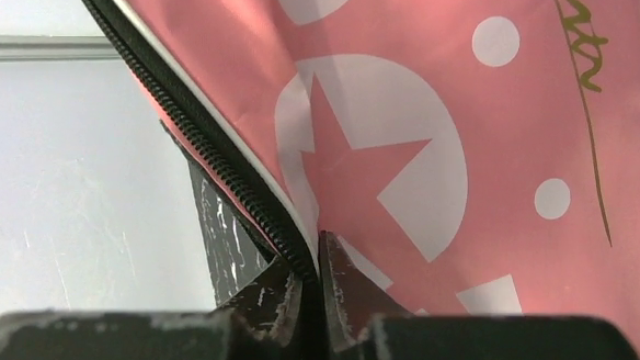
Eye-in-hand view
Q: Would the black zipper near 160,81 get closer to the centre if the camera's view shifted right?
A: No
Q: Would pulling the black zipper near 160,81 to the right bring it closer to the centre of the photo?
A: Yes
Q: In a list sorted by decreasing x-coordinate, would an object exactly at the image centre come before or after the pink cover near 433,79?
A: After
